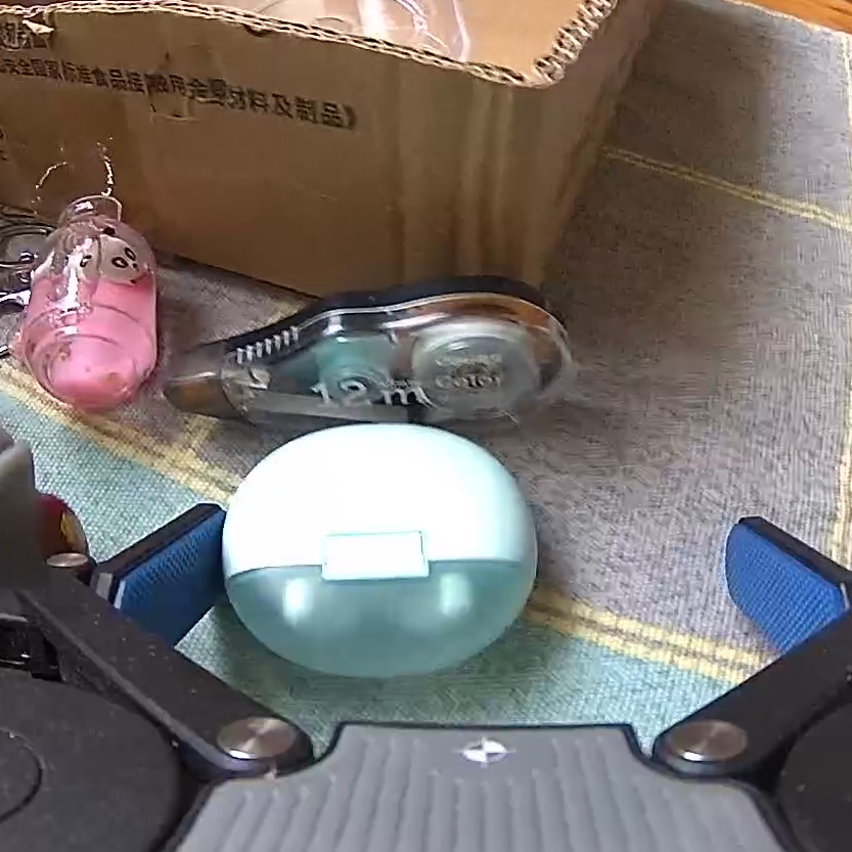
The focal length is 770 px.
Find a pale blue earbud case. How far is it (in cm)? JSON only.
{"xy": [382, 550], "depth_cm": 11.5}
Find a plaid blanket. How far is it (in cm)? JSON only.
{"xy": [815, 274], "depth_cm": 21.5}
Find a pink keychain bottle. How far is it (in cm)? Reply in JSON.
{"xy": [90, 316], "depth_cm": 15.4}
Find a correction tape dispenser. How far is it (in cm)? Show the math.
Pixel: (387, 356)
Edge pixels: (169, 376), (568, 341)
Size in the image = sqrt((568 - 169)**2 + (376 - 341)**2) = 401 px
Actual size ~ 8.5 cm
Distance from the camera = focal length * actual size / size in the image = 770 * 8.5 / 401 = 16.3 cm
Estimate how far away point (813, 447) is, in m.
0.17
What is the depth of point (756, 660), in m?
0.14
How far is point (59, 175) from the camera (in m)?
0.18
